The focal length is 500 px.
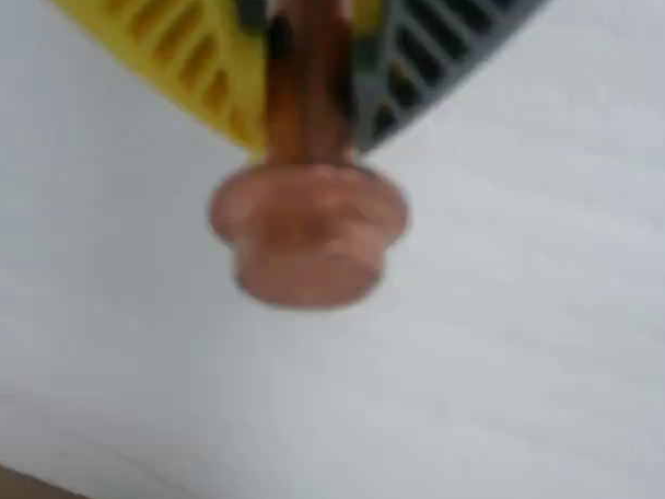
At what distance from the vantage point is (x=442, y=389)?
23.7 centimetres

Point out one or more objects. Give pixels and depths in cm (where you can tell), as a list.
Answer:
- white sheet (549, 339): 25.1 cm
- copper bolt (310, 235)

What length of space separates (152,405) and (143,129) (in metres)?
0.142

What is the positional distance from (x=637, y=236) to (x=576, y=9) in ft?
0.467

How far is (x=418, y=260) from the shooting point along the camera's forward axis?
0.258m

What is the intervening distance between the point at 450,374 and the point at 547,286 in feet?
0.233

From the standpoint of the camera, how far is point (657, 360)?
253mm

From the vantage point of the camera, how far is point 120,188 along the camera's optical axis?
254mm

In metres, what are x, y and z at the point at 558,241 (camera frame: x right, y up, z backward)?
(0.120, 0.004, -0.269)

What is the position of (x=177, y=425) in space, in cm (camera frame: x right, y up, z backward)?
(-6.9, -7.8, -22.1)

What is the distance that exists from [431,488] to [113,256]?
0.184 metres

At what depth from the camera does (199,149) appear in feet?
0.869

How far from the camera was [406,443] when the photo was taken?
228 mm

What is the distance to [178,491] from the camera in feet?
0.695

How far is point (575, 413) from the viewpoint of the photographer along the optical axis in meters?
0.240
